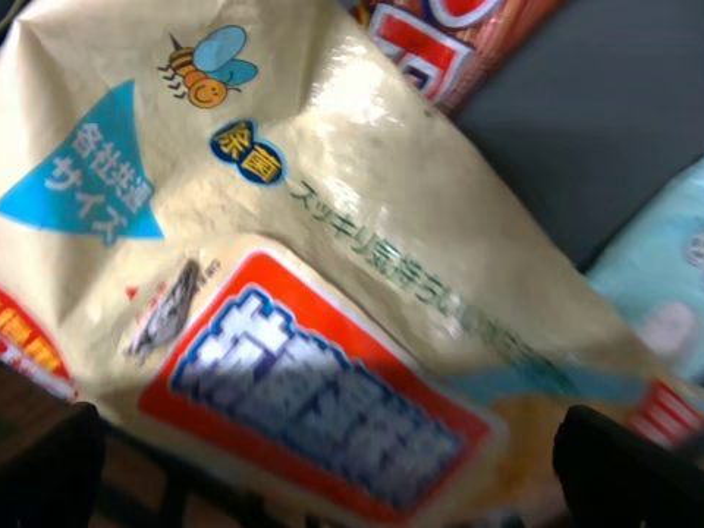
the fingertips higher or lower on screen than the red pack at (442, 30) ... Lower
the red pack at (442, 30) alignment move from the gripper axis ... 0.03 meters to the right / 0.07 meters up
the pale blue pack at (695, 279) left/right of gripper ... Right
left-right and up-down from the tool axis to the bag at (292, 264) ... 0.01 meters to the left / 0.03 meters up
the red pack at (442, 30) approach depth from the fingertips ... 0.08 meters
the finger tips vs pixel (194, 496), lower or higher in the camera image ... Higher
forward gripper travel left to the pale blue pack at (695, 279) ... 0.09 meters
